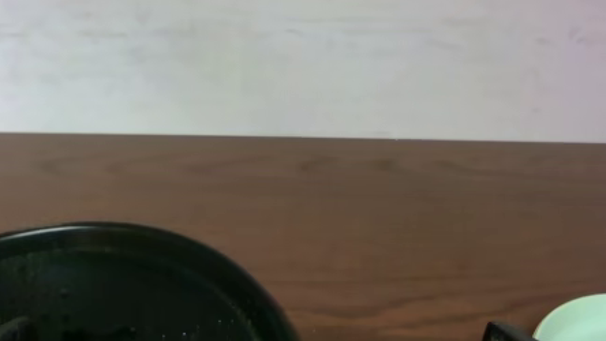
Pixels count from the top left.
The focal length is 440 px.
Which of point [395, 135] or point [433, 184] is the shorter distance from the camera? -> Point [433, 184]
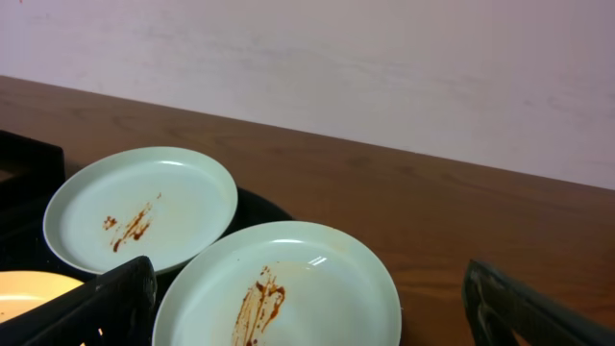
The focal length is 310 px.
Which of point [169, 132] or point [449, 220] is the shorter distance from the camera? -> Point [449, 220]
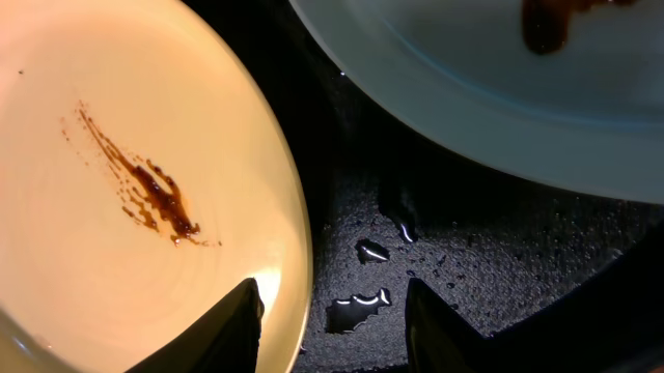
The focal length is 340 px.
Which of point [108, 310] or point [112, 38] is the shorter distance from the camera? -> Point [112, 38]
